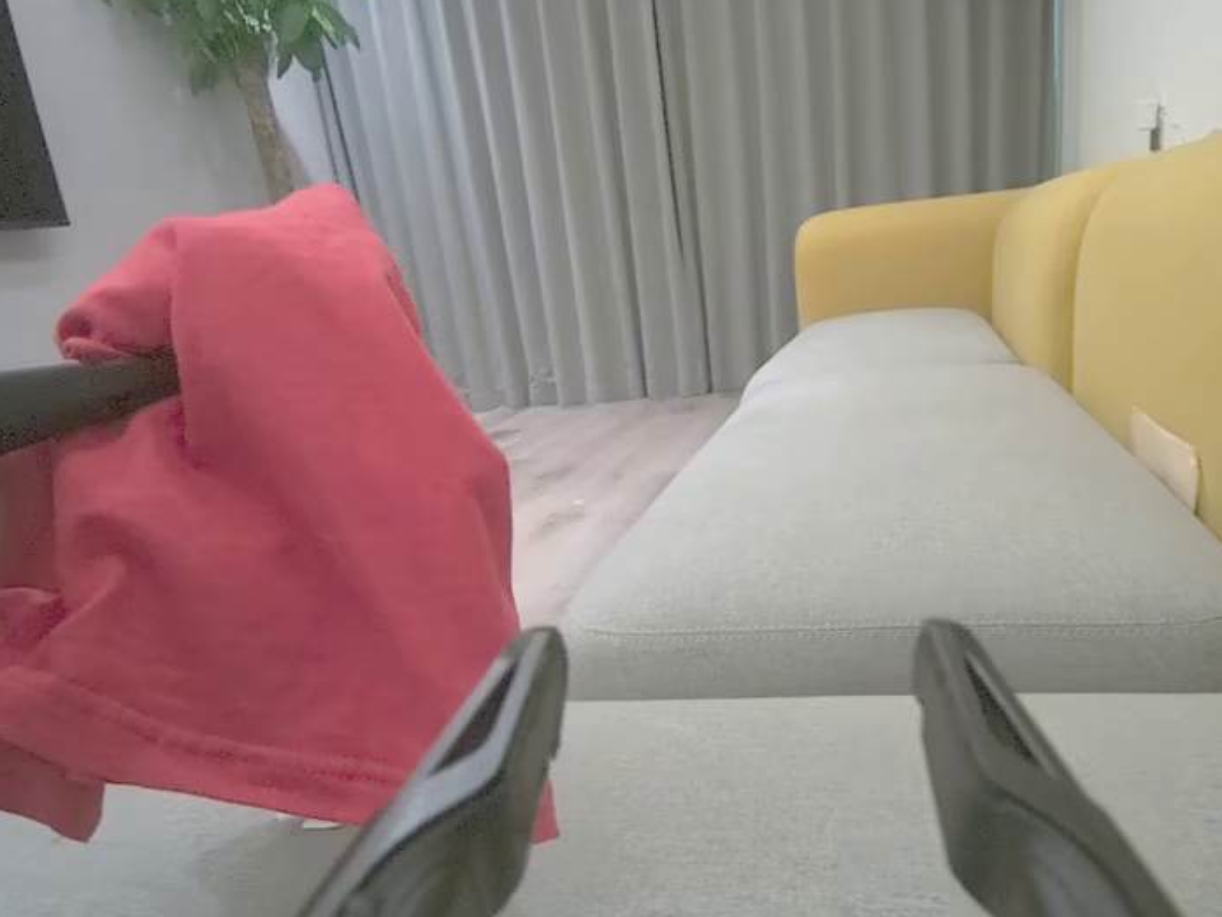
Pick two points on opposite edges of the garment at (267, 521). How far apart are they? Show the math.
Real size ~ 16.1 cm
Edges: (147, 788), (389, 252)
Size in pixels = sqrt((389 - 147)**2 + (788 - 252)**2) = 588 px
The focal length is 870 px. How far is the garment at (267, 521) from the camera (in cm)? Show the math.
Distance = focal length * real size / size in pixels = 870 * 16.1 / 588 = 23.8 cm
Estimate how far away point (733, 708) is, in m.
0.457
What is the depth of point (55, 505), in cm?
21.4
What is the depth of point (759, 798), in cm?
36.3
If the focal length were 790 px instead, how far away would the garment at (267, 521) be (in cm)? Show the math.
Distance = focal length * real size / size in pixels = 790 * 16.1 / 588 = 21.6 cm
